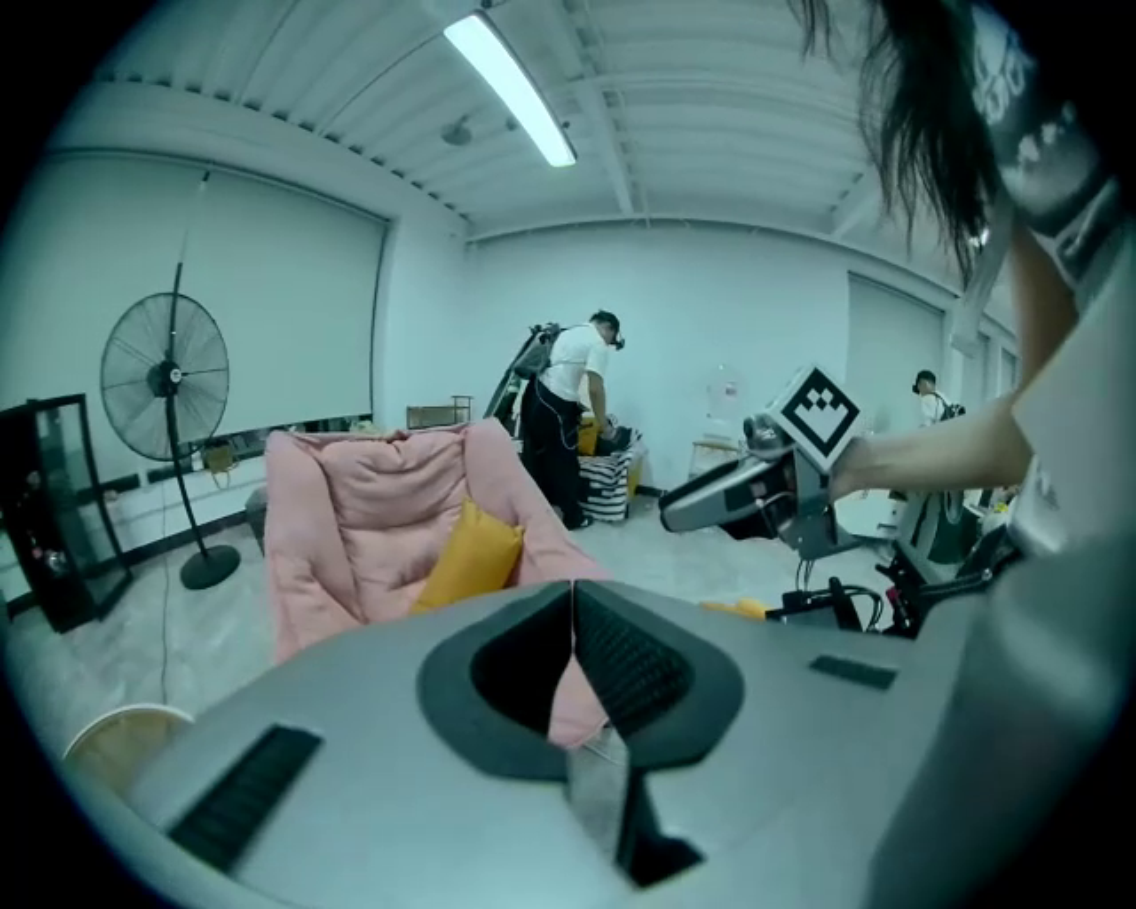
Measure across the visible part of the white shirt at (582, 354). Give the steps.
Actual size ≈ 44.8 cm
Edges: (548, 388), (601, 336)
Size in pixels = √((601 − 548)² + (388 − 336)²) = 74 px
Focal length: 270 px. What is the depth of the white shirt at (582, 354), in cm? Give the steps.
Depth = focal length × actual size / size in pixels = 270 × 44.8 / 74 = 163.5 cm
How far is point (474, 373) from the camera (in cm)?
299.9
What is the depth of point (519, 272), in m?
2.597
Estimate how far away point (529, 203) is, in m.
2.159
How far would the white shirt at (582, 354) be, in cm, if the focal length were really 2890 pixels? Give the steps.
Depth = focal length × actual size / size in pixels = 2890 × 44.8 / 74 = 1749.6 cm
